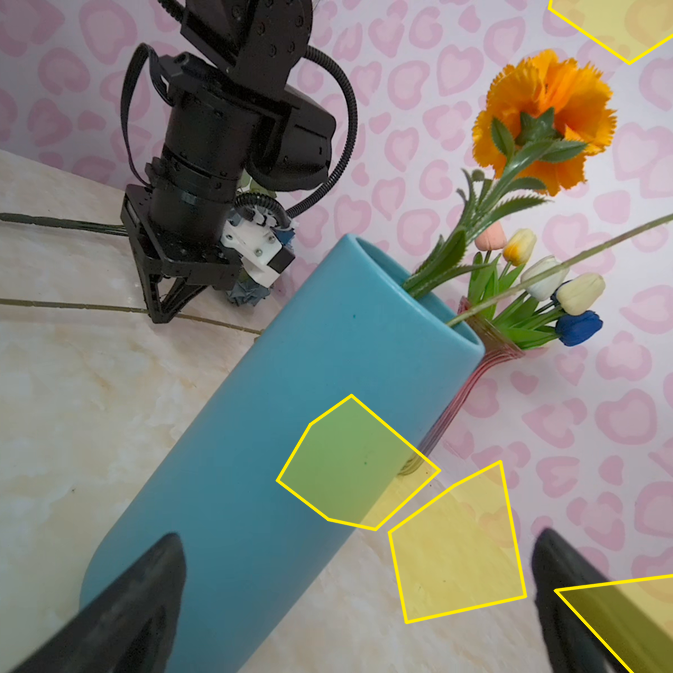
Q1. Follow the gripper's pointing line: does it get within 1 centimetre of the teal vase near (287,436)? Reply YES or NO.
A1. NO

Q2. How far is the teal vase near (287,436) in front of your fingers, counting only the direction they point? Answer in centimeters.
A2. ~4.3 centimetres

